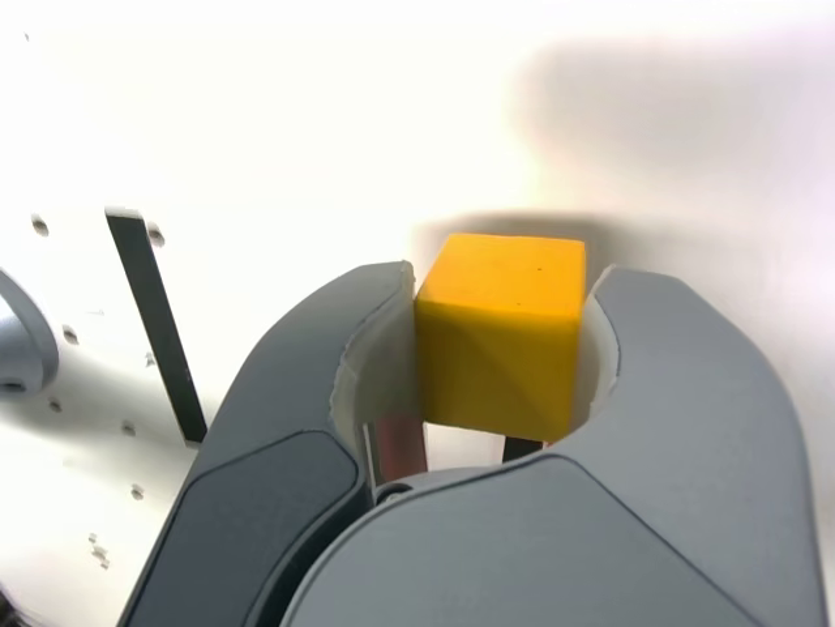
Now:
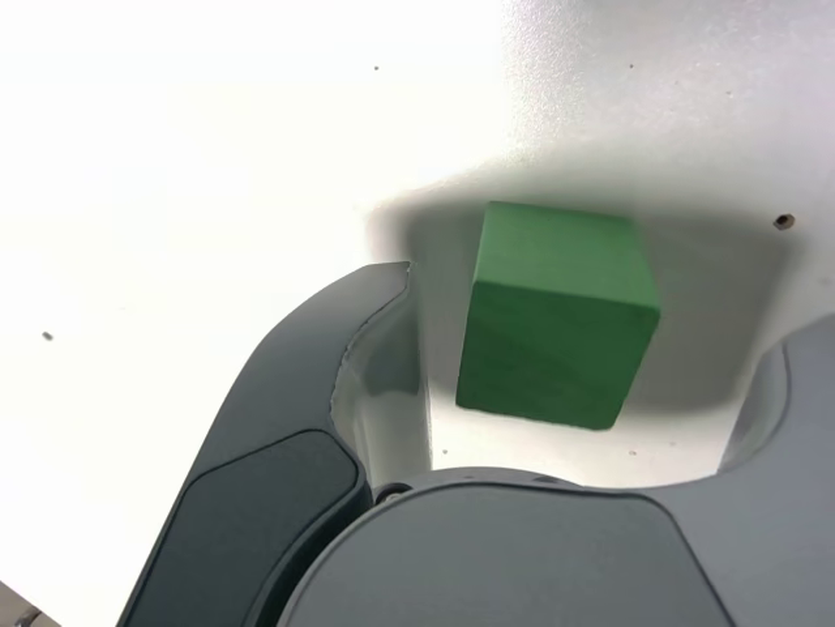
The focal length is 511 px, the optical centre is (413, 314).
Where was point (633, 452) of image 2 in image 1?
out of view
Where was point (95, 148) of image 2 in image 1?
out of view
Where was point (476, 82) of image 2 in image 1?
out of view
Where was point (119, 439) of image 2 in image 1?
out of view
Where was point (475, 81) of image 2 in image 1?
out of view
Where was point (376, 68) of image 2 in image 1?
out of view
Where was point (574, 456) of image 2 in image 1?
out of view
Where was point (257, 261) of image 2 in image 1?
out of view
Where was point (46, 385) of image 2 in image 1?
out of view
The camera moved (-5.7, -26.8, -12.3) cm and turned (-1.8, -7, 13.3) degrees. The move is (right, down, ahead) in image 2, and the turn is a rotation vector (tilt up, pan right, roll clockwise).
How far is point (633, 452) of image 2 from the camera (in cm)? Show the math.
Match in image 1: out of view, so can't triangulate
Depth by eye: about 18.5 cm
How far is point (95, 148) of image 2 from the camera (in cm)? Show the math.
Match in image 1: out of view, so can't triangulate
Depth by eye: about 15.2 cm
